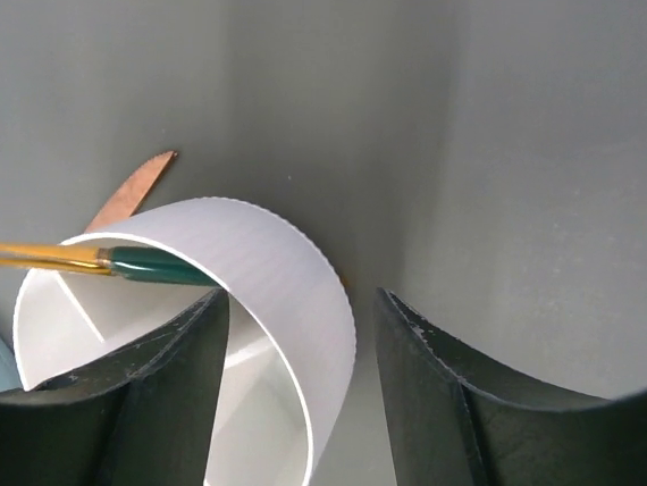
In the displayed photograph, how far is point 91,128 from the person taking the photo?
267 mm

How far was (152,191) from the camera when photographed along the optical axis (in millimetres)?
267

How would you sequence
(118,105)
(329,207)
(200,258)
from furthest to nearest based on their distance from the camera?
(118,105) > (329,207) > (200,258)

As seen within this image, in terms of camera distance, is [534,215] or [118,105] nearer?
[534,215]

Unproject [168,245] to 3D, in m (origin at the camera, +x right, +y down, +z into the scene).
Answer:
(-0.056, 0.001, 0.158)

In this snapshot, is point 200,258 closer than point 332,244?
Yes

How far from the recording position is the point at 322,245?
0.243 metres

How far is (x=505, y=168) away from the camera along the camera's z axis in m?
0.202

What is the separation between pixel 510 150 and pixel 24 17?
0.285m

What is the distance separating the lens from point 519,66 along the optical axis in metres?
0.188

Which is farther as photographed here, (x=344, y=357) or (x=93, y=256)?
(x=344, y=357)

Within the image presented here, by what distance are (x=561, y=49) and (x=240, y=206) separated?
15.3 cm

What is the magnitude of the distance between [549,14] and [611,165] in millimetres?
67

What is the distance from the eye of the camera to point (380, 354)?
13.5 cm

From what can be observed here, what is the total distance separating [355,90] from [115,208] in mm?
169

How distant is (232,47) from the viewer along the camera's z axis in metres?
0.224

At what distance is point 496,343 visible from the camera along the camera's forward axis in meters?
0.229

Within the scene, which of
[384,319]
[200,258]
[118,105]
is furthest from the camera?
[118,105]

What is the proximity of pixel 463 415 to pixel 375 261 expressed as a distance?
17.1 centimetres

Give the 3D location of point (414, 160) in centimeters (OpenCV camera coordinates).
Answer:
(4.4, -3.9, 21.4)

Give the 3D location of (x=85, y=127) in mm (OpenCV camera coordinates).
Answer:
(-147, -71, 268)

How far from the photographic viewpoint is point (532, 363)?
8.93 inches

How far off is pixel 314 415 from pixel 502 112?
14.9cm
